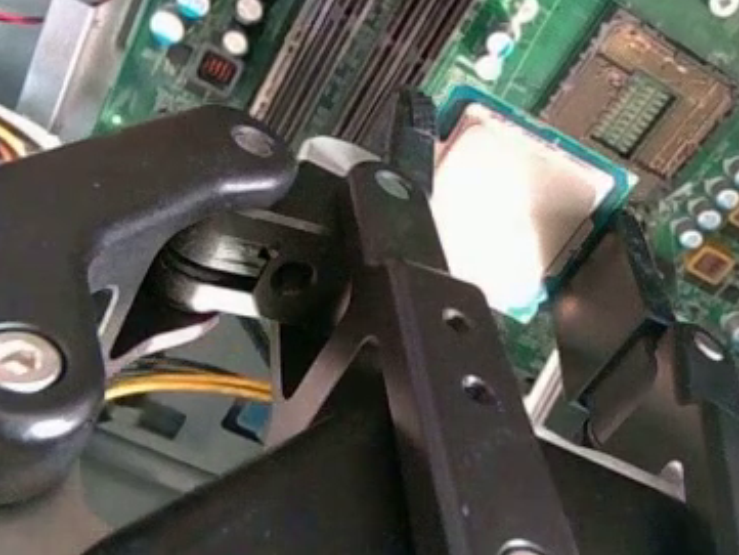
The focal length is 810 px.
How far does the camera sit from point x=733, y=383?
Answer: Roughly 11.5 centimeters
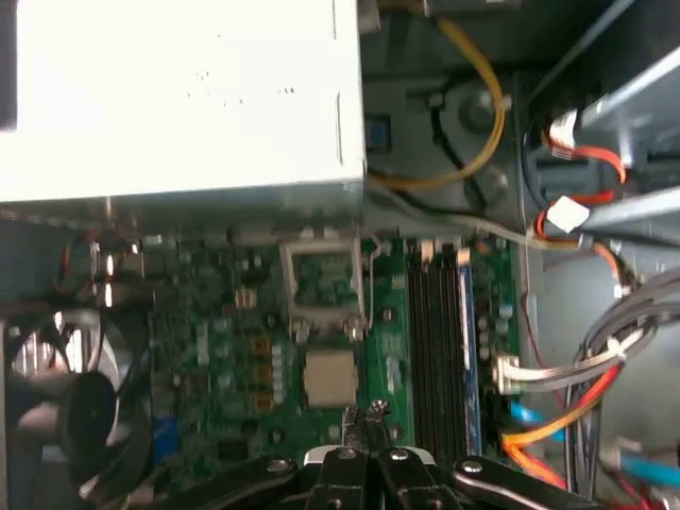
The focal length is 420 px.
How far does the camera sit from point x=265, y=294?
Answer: Roughly 27.6 centimeters
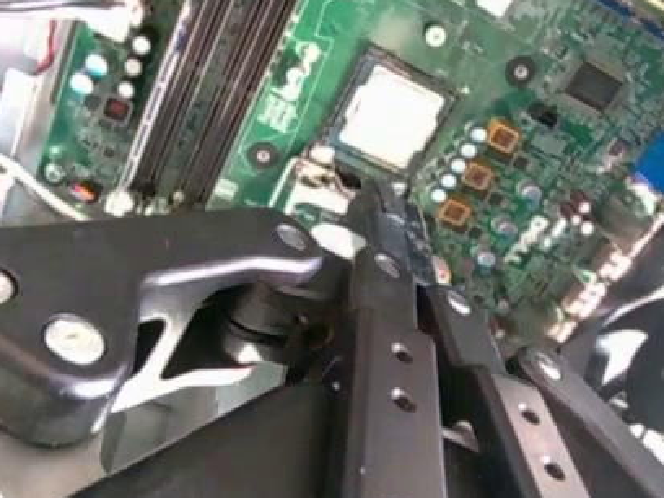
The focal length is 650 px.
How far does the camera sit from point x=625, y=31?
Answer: Roughly 24.4 centimeters
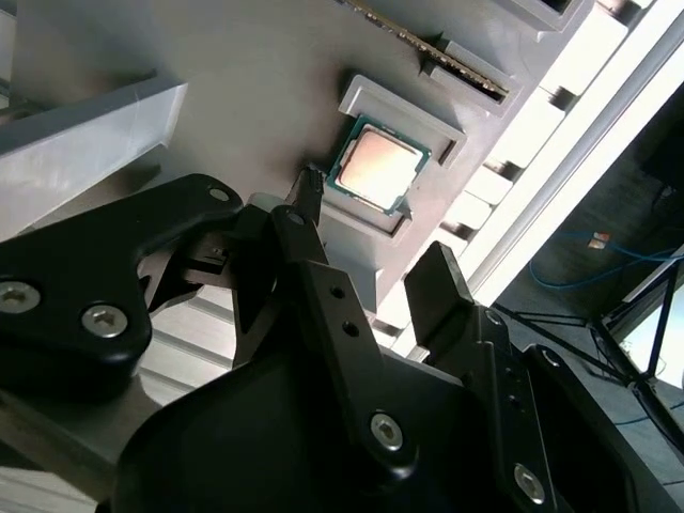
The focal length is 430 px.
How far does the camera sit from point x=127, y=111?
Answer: Roughly 15.5 centimeters
